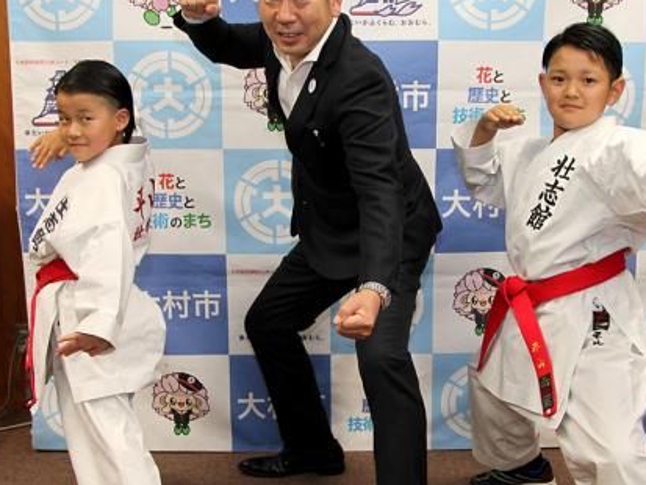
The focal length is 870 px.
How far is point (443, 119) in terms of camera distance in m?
2.78

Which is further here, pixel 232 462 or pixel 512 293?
pixel 232 462

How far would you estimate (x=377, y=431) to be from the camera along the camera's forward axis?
200 cm

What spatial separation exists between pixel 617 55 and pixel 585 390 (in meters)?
0.75

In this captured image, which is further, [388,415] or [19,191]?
[19,191]

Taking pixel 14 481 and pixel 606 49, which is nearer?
pixel 606 49

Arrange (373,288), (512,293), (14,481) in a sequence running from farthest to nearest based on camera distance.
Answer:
(14,481) > (512,293) > (373,288)

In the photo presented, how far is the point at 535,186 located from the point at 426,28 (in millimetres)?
945

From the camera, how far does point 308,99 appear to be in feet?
6.69

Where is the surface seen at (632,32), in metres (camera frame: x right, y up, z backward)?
(0.98, 0.67, -2.75)

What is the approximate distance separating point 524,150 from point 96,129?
1.02m

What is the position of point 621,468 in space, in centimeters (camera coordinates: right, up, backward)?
(60, -46, -173)

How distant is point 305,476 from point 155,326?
929 millimetres

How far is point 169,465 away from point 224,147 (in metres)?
1.03

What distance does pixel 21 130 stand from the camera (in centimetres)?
278

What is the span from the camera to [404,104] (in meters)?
2.77

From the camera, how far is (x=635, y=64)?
2761 millimetres

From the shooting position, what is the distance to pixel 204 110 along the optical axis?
110 inches

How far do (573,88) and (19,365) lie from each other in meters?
2.34

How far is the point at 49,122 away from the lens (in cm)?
279

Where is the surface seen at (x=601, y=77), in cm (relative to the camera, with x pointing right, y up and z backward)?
(62, 37, -193)

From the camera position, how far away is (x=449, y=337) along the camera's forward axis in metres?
2.86

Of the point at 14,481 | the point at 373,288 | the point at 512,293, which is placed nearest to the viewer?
the point at 373,288
